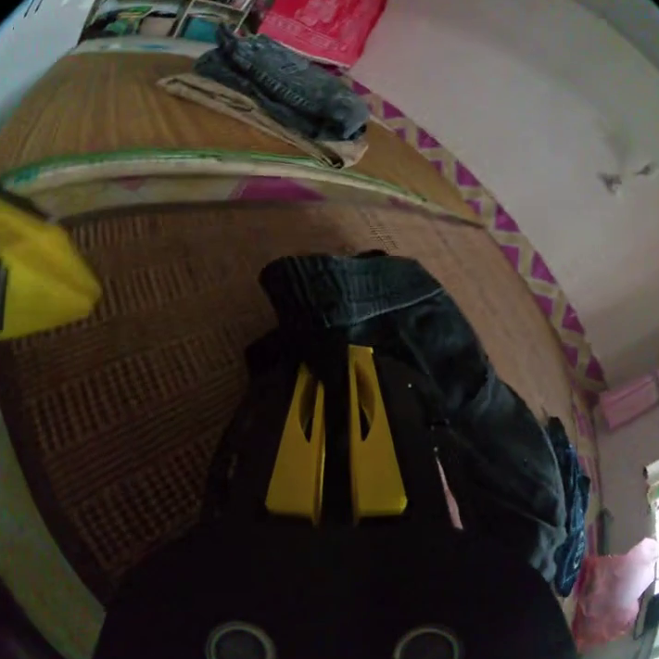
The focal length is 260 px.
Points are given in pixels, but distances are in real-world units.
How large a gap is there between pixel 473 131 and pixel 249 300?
104.48 inches

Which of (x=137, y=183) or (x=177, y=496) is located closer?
(x=177, y=496)

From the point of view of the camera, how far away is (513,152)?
1.627m

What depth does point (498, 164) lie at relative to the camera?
1.754 metres

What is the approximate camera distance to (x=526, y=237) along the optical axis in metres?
1.790

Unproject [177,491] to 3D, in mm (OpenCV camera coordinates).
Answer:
(-132, 133, 177)

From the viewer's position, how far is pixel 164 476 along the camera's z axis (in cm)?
17.9

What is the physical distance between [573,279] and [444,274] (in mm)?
1956

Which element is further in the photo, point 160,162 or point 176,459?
point 160,162

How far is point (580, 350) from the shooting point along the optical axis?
5.448 ft

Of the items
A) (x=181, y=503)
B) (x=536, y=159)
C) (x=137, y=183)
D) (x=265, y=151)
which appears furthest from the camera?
(x=536, y=159)

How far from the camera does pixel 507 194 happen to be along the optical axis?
70.52 inches

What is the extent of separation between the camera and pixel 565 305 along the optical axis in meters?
1.692

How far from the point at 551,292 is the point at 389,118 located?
89.45 inches

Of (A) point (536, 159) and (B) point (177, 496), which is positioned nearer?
(B) point (177, 496)

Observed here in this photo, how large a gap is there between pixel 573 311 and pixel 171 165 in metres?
2.656

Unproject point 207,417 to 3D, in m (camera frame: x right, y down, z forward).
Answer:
(-0.115, 0.079, 0.224)

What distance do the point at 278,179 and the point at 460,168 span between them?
226.4 centimetres

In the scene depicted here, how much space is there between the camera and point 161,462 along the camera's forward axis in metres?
0.183

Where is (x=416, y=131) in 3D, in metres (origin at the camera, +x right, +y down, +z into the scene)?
(0.803, -1.946, 2.098)

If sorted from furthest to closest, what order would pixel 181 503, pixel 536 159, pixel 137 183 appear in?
pixel 536 159 → pixel 137 183 → pixel 181 503

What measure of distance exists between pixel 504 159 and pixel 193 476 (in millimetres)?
2710

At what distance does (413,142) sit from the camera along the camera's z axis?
2.153 m
